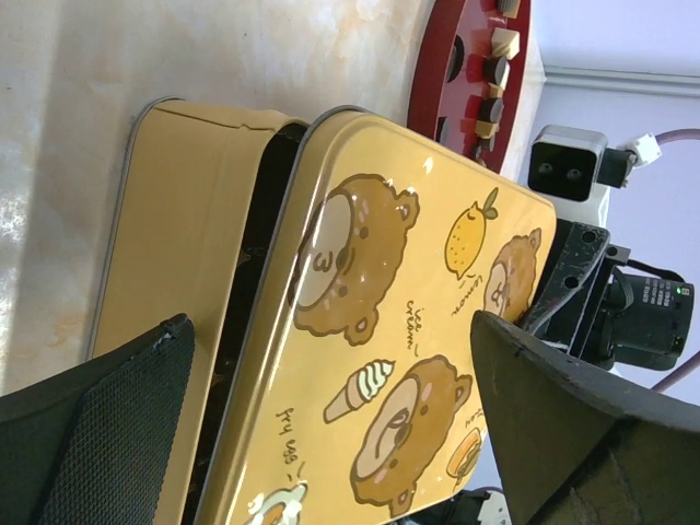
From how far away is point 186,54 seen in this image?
7.01 inches

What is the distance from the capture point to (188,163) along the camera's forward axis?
150mm

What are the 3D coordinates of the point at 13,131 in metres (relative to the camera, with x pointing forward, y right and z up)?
(0.132, -0.098, 0.038)

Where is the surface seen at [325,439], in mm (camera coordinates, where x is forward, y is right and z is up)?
(178, -9, -67)

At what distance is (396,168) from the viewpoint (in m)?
0.159

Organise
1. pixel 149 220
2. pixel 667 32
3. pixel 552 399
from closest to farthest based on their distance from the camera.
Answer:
pixel 552 399, pixel 149 220, pixel 667 32

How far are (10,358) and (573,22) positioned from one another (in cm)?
81.6

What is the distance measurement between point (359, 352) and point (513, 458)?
2.82 inches

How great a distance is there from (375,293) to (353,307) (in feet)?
0.036

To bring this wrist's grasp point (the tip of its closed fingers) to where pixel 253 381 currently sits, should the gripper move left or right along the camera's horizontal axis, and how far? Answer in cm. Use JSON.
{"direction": "left", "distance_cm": 2.5}

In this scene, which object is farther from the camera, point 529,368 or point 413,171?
point 413,171

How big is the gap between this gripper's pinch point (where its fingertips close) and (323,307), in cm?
0.8

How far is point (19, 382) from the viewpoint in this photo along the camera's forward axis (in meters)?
0.153

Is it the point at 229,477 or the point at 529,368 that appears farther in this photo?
the point at 229,477

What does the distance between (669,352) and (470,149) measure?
0.986 feet

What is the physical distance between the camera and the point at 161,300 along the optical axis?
155 mm

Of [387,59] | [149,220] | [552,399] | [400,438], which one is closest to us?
[552,399]

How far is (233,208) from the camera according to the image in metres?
0.140

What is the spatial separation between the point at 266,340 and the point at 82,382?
0.062 metres

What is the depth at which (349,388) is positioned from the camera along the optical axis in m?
0.179

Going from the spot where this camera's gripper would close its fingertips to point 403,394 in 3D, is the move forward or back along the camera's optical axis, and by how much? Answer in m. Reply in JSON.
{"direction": "forward", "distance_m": 0.058}

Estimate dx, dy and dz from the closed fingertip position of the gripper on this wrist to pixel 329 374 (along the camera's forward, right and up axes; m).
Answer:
(0.019, -0.002, -0.021)

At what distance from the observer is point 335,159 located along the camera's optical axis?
140 mm

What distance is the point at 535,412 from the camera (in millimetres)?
104

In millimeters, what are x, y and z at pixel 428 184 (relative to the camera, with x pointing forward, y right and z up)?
(174, 28, 29)

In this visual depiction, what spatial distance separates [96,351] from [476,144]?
485 mm
